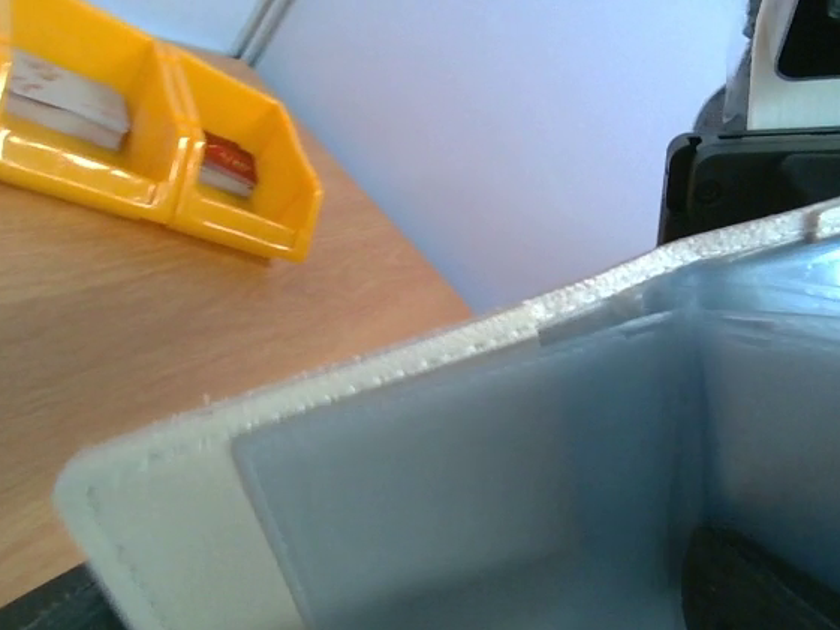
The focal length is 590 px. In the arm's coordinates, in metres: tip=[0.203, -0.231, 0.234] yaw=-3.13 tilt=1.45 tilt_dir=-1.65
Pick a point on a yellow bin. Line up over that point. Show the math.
Yellow bin: pixel (131, 181)
Where the gripper would land: (438, 560)
Error right in the image ≈ -0.141 m
Error up in the image ≈ 0.345 m
Image right, in the arm's axes = (cos(yaw), sin(yaw)) = (cos(-3.13), sin(-3.13)) = (-1.000, -0.012)
Image up, in the arm's axes = (-sin(yaw), cos(yaw)) = (0.012, -1.000)
Move = error right * image right + error up * image up = -0.141 * (-1.000, -0.012) + 0.345 * (0.012, -1.000) = (0.145, -0.343) m
Target = tip + move = (0.203, -0.231) + (0.145, -0.343) = (0.348, -0.574) m
Length of the move = sqrt(0.145^2 + (-0.343)^2) = 0.372 m
Already lined up (within 0.02 m)? 0.372 >= 0.02, so no
